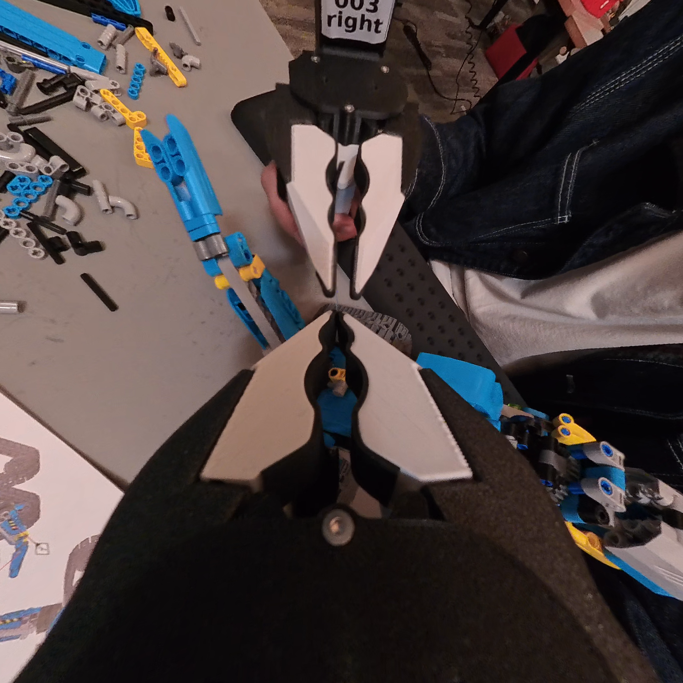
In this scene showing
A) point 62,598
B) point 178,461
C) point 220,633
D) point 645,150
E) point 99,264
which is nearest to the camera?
point 220,633

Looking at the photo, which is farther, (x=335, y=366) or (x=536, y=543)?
(x=335, y=366)

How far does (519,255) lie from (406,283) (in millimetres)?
138

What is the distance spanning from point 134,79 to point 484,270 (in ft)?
1.41

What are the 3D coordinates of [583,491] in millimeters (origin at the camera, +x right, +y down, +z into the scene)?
(108, 67, 128)

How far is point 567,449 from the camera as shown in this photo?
14.8 centimetres

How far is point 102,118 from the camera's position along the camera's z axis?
0.767 ft

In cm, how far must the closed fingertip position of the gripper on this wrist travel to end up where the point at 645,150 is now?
30.8

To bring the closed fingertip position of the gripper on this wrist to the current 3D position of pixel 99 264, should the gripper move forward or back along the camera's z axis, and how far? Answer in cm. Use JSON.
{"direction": "forward", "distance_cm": 5.8}

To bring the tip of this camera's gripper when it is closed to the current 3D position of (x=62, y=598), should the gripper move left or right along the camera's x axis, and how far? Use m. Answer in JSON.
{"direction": "left", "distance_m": 0.152}

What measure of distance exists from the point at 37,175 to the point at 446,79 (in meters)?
2.91

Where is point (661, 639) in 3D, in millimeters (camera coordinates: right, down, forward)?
(235, 219, 211)

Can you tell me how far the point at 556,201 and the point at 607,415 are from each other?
0.721 ft

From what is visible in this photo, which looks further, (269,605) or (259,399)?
(259,399)

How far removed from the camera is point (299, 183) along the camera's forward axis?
0.15 metres

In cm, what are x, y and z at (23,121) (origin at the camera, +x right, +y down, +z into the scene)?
(-22.7, -15.7, 20.4)

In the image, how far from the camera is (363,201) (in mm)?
154

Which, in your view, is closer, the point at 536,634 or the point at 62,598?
the point at 536,634

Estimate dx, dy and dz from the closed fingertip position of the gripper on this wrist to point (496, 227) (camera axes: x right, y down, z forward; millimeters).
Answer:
(176, -115, 173)

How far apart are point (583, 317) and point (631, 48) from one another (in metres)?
0.24

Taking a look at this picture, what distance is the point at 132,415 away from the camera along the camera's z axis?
0.651 ft

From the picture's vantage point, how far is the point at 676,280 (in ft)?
0.83

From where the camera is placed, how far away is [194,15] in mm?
306

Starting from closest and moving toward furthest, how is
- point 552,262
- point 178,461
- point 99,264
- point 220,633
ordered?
point 220,633 → point 178,461 → point 99,264 → point 552,262

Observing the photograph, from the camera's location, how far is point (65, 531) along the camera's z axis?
0.17 m

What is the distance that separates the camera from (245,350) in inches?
9.79

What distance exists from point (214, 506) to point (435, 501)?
0.149ft
